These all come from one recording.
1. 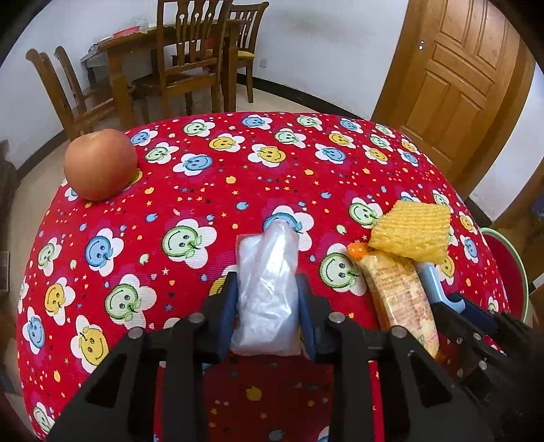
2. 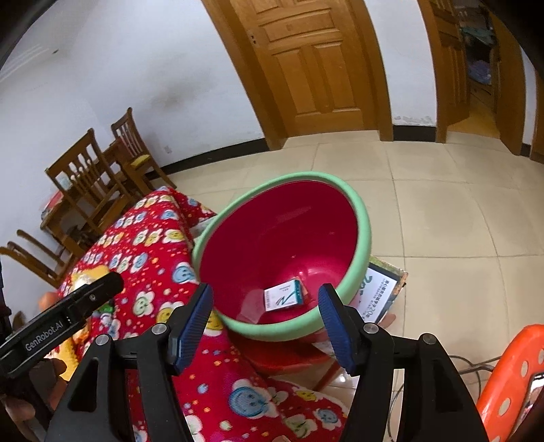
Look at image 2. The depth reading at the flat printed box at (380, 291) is 38.4 centimetres.
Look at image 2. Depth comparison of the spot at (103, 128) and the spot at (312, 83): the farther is the spot at (103, 128).
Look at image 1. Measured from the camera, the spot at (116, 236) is 13.0 centimetres away.
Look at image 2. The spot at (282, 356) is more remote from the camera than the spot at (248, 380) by 11.8 centimetres.
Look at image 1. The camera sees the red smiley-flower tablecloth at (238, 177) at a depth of 17.8 centimetres.
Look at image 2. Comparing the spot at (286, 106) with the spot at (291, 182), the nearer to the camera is the spot at (291, 182).
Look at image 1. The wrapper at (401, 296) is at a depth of 10.4 centimetres.
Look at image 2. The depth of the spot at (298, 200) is 34.1 centimetres.
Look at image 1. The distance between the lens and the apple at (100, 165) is 12.6 centimetres.
